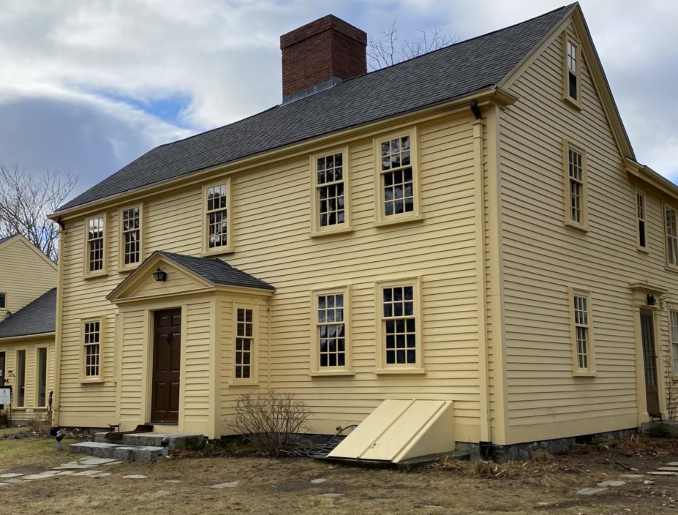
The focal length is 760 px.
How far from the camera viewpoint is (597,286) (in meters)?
14.4

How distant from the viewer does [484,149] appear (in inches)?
467

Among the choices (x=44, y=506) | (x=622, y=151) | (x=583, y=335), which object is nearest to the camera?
(x=44, y=506)

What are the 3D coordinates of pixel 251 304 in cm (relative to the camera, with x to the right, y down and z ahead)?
(-164, 89, 1430)

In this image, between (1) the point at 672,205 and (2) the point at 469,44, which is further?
(1) the point at 672,205

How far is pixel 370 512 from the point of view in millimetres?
7611

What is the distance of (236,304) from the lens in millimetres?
13969

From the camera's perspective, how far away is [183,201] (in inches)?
653

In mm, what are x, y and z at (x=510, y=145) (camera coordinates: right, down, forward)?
(2760, -1810, 12229)

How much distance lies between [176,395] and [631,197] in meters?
10.5

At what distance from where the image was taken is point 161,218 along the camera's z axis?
55.8 feet

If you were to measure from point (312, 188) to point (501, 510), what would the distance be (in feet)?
25.5

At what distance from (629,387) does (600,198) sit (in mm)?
3805

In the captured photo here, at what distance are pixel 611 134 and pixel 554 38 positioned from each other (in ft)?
10.3

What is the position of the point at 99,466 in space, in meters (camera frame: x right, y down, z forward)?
(-3.80, 3.31, 11.99)

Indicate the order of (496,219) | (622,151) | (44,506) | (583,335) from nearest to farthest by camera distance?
(44,506)
(496,219)
(583,335)
(622,151)

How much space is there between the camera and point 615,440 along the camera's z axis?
13888 mm

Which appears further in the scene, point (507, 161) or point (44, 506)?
point (507, 161)

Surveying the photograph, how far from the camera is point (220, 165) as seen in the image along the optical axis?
51.1ft

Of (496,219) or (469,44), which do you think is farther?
(469,44)

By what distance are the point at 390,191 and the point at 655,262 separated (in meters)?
7.68

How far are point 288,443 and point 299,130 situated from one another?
20.1ft

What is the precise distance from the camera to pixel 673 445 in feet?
44.7
